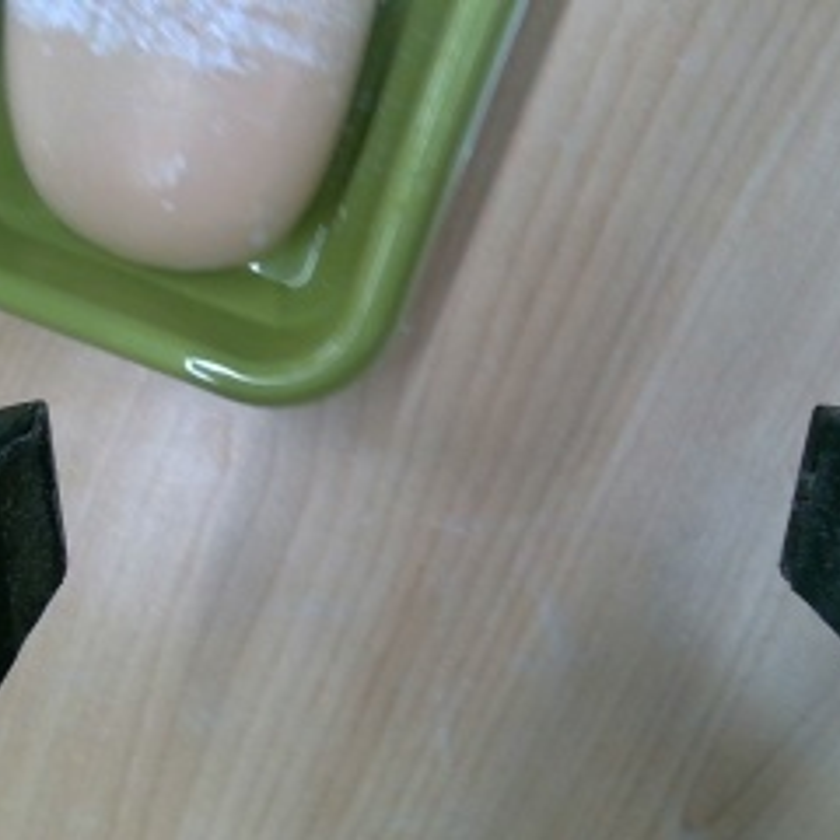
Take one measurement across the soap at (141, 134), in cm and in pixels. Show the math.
Real size: about 5.1 cm
Edge pixels: (15, 134), (337, 134)
Apparent size = 337 - 15 = 322 px
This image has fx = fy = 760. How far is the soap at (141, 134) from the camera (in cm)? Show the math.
Distance = focal length * real size / apparent size = 760 * 5.1 / 322 = 12.0 cm
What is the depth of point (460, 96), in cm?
10.9
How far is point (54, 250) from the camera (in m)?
0.137
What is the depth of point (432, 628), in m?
0.167
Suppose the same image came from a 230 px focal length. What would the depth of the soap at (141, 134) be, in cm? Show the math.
Distance = focal length * real size / apparent size = 230 * 5.1 / 322 = 3.6 cm
